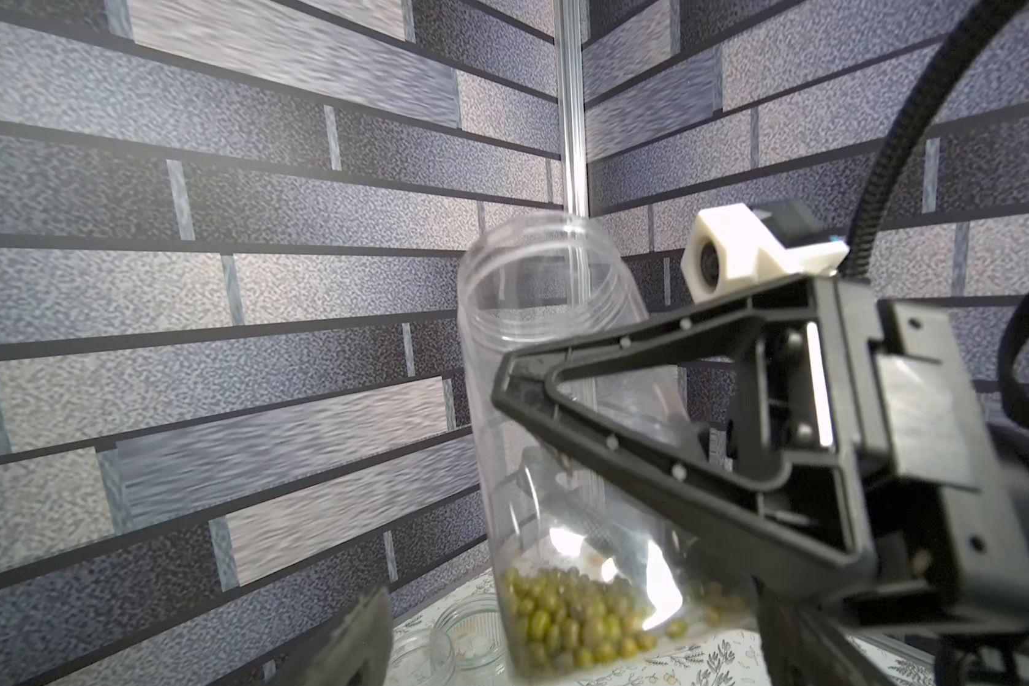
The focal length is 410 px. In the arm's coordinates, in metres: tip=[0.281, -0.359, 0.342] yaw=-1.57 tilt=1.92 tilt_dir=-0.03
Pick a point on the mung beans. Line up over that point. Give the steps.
Mung beans: pixel (573, 620)
Spot straight below the gripper: (570, 598)
Offset right in the picture ≈ 0.001 m
Offset up in the picture ≈ -0.011 m
Picture right, in the arm's axes = (cos(yaw), sin(yaw)) = (cos(-1.57), sin(-1.57)) = (0.001, -1.000)
Picture up, in the arm's axes = (-sin(yaw), cos(yaw)) = (1.000, 0.001)
Move = offset right × picture right + offset up × picture up = 0.001 × (0.001, -1.000) + (-0.011) × (1.000, 0.001) = (-0.011, -0.001) m
Goal = tip + move = (0.281, -0.359) + (-0.011, -0.001) = (0.270, -0.360) m
Length of the move = √((-0.011)² + (-0.001)²) = 0.011 m
Lined up before the move (within 0.02 m)? 0.011 < 0.02, so yes
